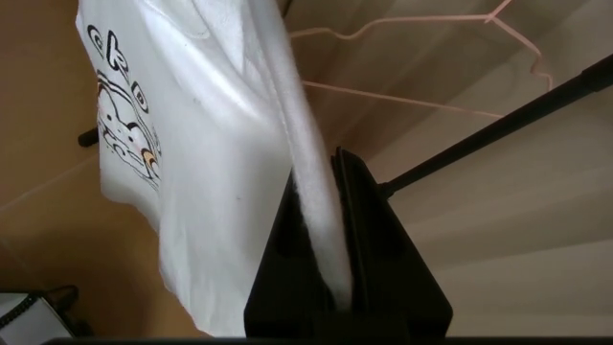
Along the viewing direction, how far away is point (147, 235) in cm? A rough figure will do. Digits only.

109

How far away does point (124, 286) sit from the point where this was shot in cm? A rough figure will do. Digits only.

101

Please tell me whether point (483, 269) or point (40, 71) is farther from the camera.

point (40, 71)

Where along the depth axis is point (102, 238), counting from the camera in cm? A rough figure will do. Digits only.

103

